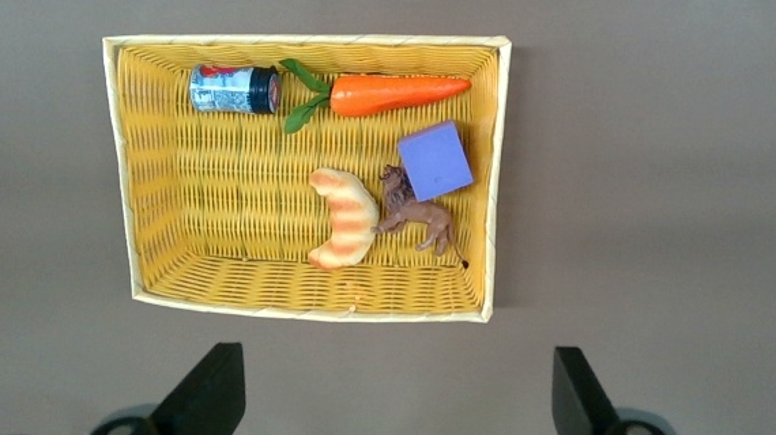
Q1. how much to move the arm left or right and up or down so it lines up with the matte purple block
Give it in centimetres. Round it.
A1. It needs 1 cm to the right and 3 cm up.

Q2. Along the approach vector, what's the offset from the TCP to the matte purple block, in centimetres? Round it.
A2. Still 36 cm.

